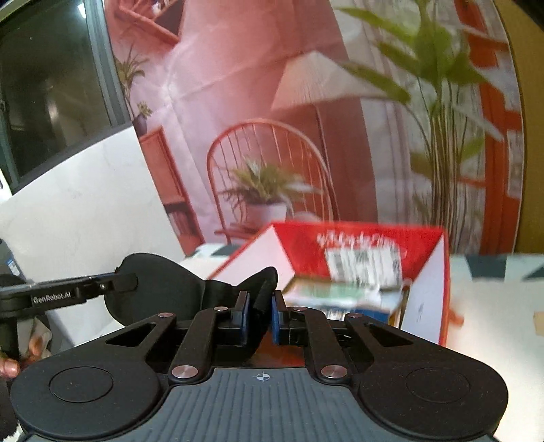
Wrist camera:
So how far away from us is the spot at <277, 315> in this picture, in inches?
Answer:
4.0 inches
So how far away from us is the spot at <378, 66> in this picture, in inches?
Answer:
16.1 inches
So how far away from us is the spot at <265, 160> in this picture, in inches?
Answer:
27.3 inches
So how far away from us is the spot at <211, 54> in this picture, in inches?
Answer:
22.8 inches
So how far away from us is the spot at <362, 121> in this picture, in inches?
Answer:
19.7 inches
